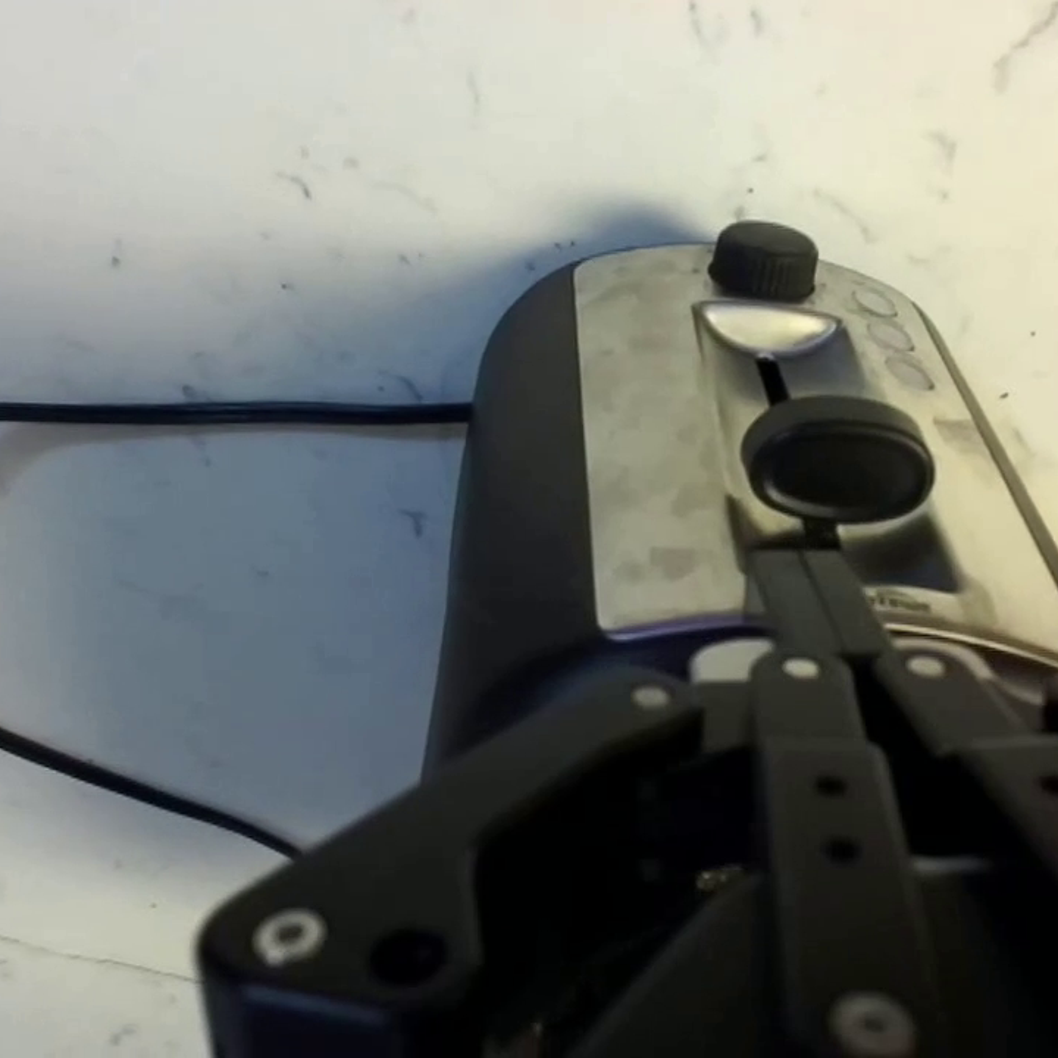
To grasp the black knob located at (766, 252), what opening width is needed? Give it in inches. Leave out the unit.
1.0

